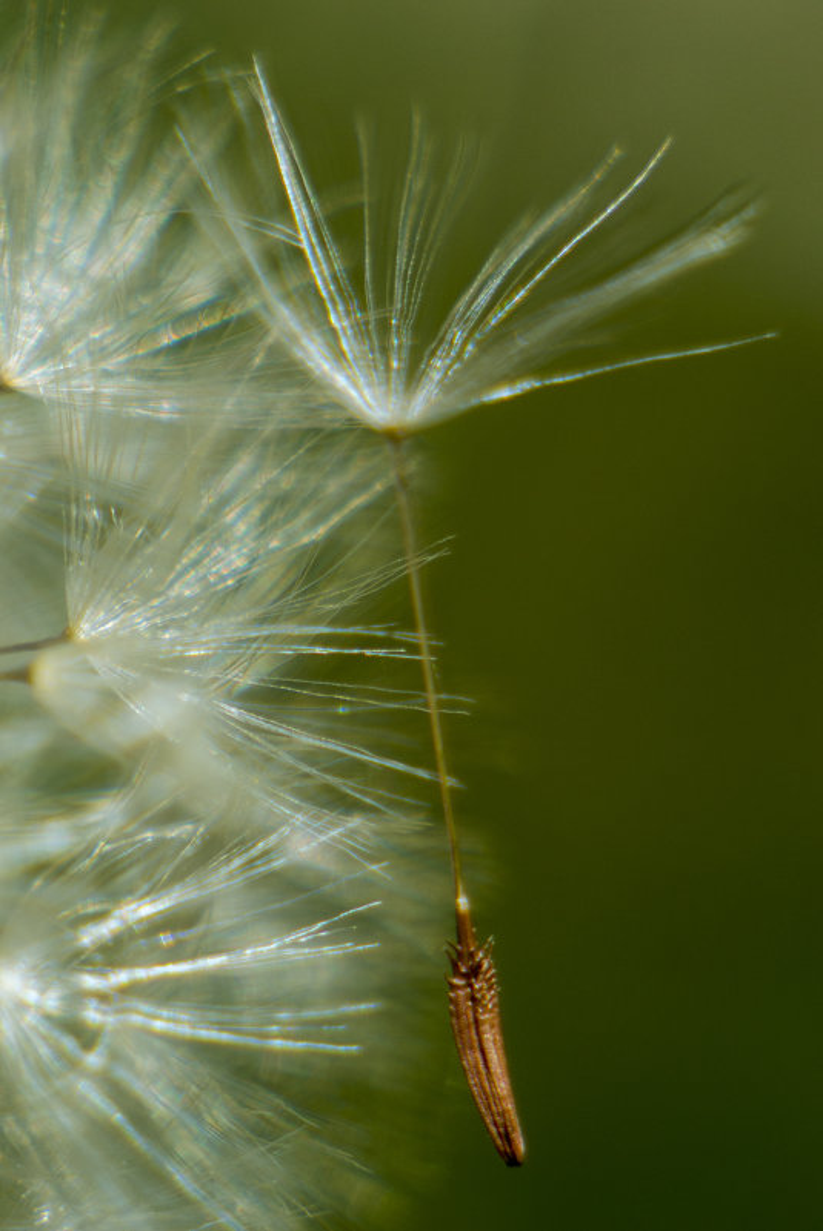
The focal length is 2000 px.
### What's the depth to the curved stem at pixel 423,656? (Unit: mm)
30

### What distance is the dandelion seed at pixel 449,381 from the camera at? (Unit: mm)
33

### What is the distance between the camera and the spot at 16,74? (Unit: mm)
36

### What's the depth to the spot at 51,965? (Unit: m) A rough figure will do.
0.03

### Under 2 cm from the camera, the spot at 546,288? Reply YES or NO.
NO

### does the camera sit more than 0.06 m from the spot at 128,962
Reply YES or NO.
NO

